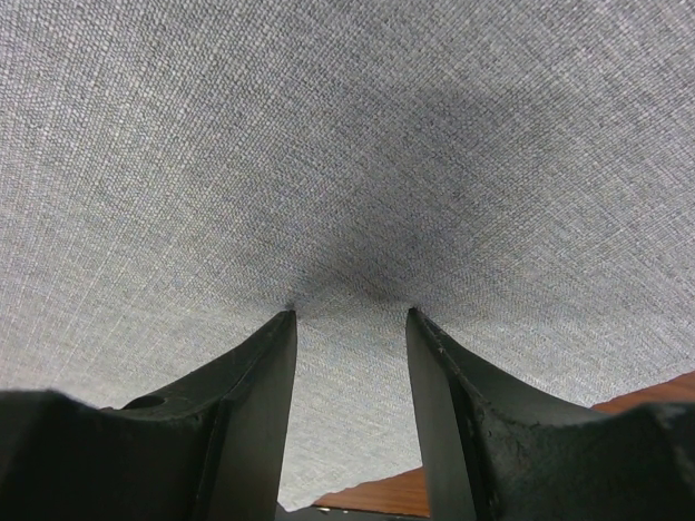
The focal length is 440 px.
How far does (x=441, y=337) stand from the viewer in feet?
0.370

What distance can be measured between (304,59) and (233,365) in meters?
0.066

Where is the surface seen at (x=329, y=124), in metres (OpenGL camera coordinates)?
(-0.004, 0.031, -0.101)

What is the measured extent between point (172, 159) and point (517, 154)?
85 millimetres

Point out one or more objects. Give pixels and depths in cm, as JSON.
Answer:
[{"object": "napkin", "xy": [323, 137], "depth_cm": 10.3}]

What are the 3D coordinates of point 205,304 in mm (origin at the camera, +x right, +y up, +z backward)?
(-50, -16, -156)

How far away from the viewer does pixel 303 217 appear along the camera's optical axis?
12.2 cm

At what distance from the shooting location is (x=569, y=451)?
0.043 metres

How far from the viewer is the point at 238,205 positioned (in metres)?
0.121

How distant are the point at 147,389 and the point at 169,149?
14.4cm

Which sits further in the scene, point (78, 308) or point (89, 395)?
point (89, 395)

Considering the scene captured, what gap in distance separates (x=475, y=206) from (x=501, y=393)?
5.2 centimetres

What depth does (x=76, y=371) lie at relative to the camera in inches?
8.13

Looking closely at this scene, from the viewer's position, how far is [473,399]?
74 millimetres

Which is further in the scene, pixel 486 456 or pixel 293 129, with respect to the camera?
pixel 293 129

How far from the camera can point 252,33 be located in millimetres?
88

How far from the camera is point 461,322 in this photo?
147 mm

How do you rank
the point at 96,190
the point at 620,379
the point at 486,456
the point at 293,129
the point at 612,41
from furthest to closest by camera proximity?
the point at 620,379
the point at 96,190
the point at 293,129
the point at 612,41
the point at 486,456
